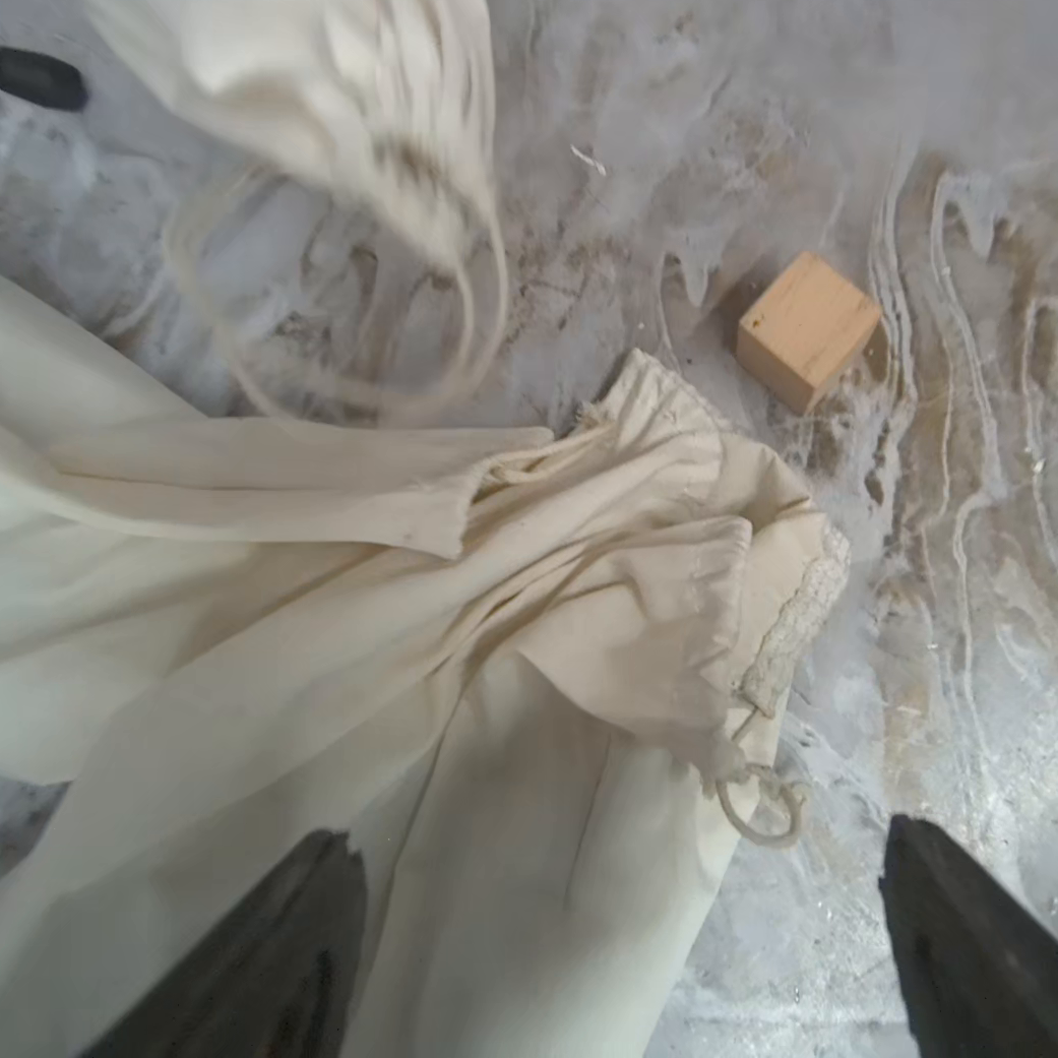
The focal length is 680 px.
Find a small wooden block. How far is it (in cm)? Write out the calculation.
Location: (808, 327)
Endpoints: (762, 296), (846, 366)
Span in pixels = √((846 - 762)² + (366 - 296)²) = 109 px
Real span ≈ 3.1 cm
Depth = focal length × real span / span in pixels = 680 × 3.1 / 109 = 19.3 cm
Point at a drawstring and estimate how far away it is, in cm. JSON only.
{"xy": [773, 785], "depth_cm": 20.2}
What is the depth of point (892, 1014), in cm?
19.0
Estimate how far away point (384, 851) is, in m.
0.174
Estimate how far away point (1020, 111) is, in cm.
23.4
